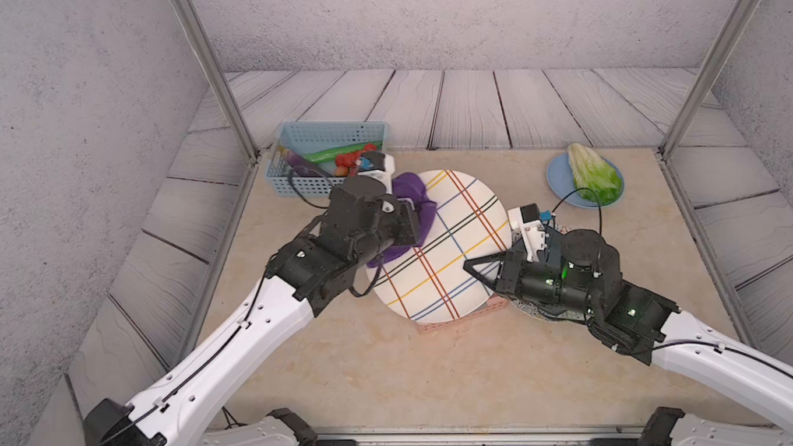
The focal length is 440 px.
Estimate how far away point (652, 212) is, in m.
1.103
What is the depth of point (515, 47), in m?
1.038
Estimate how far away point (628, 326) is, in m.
0.531
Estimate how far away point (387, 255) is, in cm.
62.2
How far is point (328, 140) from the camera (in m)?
1.240
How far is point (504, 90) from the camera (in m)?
1.130
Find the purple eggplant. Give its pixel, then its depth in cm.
(301, 166), 117.3 cm
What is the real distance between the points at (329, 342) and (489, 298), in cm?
40.2
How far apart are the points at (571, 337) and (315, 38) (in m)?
0.860
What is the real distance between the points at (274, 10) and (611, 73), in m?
0.805
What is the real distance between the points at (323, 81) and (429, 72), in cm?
26.9
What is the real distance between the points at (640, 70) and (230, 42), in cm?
98.6
